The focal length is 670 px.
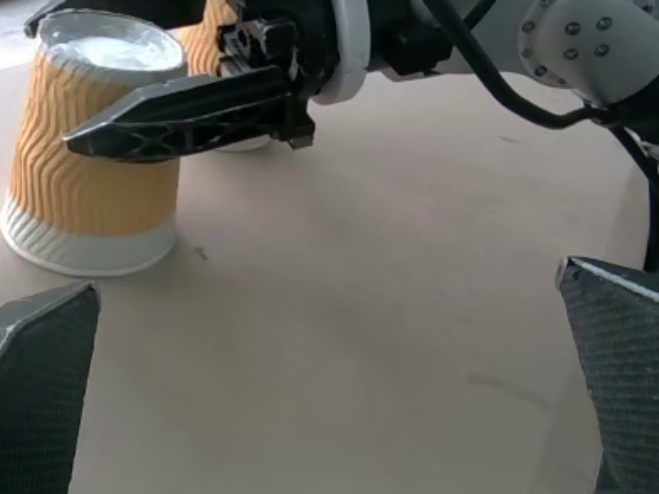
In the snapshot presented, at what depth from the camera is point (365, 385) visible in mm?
249

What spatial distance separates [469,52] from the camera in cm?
25.3

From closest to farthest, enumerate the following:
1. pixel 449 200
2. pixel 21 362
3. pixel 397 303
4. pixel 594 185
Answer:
1. pixel 21 362
2. pixel 397 303
3. pixel 449 200
4. pixel 594 185

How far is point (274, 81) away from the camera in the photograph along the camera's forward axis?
0.773 ft

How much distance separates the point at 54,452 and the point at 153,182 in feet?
0.580

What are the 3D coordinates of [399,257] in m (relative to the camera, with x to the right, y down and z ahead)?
(0.033, 0.006, 0.326)

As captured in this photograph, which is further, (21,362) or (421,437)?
(421,437)

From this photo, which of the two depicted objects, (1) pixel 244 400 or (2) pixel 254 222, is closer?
(1) pixel 244 400

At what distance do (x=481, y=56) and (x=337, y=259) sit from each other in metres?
0.107

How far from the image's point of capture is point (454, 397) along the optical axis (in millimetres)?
259

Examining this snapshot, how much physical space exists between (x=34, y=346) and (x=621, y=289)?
73 mm

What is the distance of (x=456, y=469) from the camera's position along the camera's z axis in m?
0.231

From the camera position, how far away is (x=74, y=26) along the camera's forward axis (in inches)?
9.06

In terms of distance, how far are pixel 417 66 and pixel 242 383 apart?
14.4cm

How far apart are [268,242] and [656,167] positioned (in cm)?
19.6

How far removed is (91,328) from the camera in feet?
0.307

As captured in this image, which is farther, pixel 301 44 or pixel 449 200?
pixel 449 200

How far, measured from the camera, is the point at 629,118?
1.013 feet

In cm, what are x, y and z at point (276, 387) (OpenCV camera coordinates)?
(-1.9, 5.0, 23.3)

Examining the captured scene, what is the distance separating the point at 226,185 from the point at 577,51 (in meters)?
0.167

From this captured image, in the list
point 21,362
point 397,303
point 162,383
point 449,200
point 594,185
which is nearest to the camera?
point 21,362

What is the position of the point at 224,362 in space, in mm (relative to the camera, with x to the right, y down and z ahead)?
(-37, 41, 233)

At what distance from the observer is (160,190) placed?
9.90 inches
